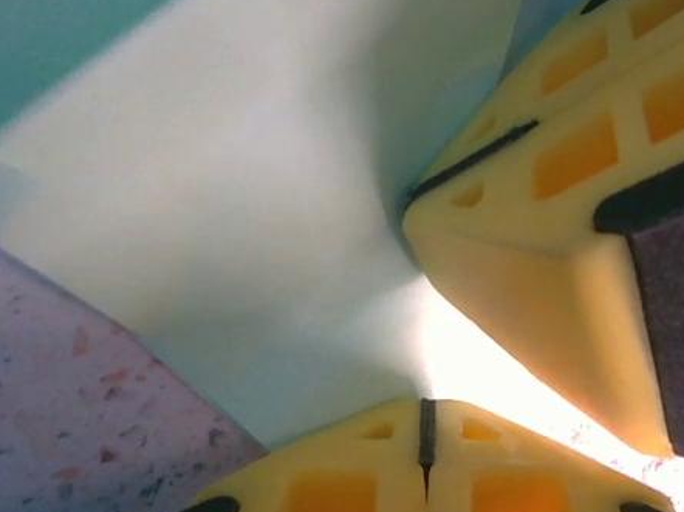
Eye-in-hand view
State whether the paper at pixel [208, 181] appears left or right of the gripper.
My answer: left.
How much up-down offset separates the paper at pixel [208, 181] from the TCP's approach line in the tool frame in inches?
You need 1.7 in up.
